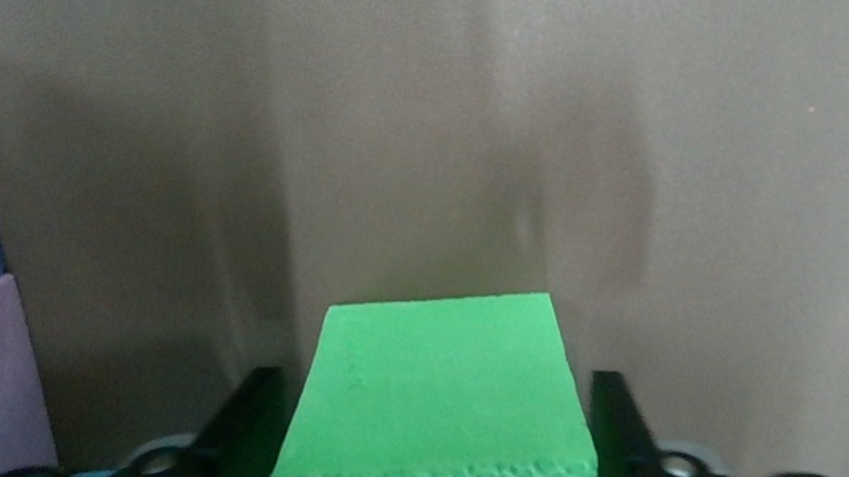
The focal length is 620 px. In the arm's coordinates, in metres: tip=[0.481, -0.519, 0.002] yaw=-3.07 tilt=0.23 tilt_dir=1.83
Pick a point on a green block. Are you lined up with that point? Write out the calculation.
Green block: pixel (441, 441)
Spot straight below the gripper: (437, 388)
Error right in the image: about 0.002 m
Error up in the image: about 0.029 m (measured parallel to the ground, though from here the point appears below the landing spot)
Image right, in the arm's axes = (cos(yaw), sin(yaw)) = (cos(-3.07), sin(-3.07)) = (-0.997, -0.072)
Image up, in the arm's axes = (-sin(yaw), cos(yaw)) = (0.072, -0.997)
Move = error right * image right + error up * image up = 0.002 * (-0.997, -0.072) + 0.029 * (0.072, -0.997) = (0.000, -0.029) m
New position = tip + move = (0.481, -0.519) + (0.000, -0.029) = (0.481, -0.548) m
Distance to move = sqrt(0.000^2 + (-0.029)^2) = 0.029 m
Lined up (within 0.02 m)? 0.029 >= 0.02, so no
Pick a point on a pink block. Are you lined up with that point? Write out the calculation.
Pink block: pixel (3, 420)
Spot straight below the gripper: (437, 388)
Error right in the image: about -0.111 m
Error up in the image: about 0.005 m (measured parallel to the ground, though from here the point appears below the landing spot)
Image right, in the arm's axes = (cos(yaw), sin(yaw)) = (cos(-3.07), sin(-3.07)) = (-0.997, -0.072)
Image up, in the arm's axes = (-sin(yaw), cos(yaw)) = (0.072, -0.997)
Move = error right * image right + error up * image up = -0.111 * (-0.997, -0.072) + 0.005 * (0.072, -0.997) = (0.111, 0.003) m
New position = tip + move = (0.481, -0.519) + (0.111, 0.003) = (0.592, -0.516) m
Distance to move = sqrt(0.111^2 + 0.003^2) = 0.111 m
Lined up (within 0.02 m)? 0.111 >= 0.02, so no
